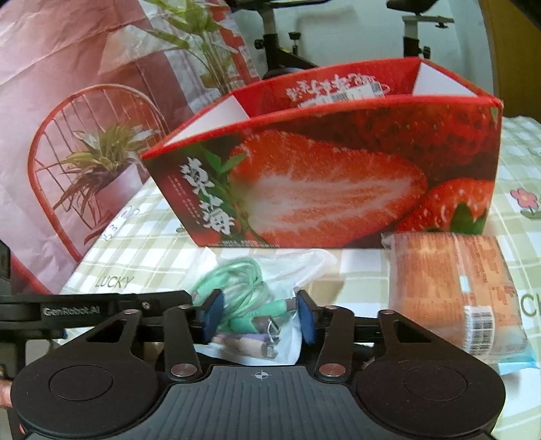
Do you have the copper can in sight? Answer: No.
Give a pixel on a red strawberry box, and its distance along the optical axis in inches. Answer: x=338, y=176, 6.7 inches
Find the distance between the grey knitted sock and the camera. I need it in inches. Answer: The camera can't see the grey knitted sock from here.
